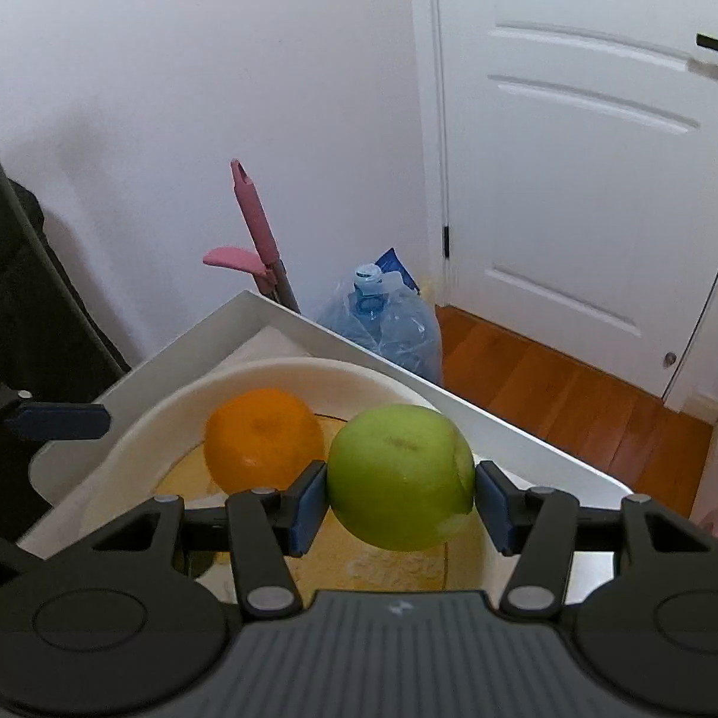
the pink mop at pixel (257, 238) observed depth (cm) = 42
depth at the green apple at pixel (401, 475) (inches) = 5
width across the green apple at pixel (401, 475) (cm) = 4
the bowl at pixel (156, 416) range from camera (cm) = 22
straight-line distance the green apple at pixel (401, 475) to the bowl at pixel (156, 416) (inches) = 7
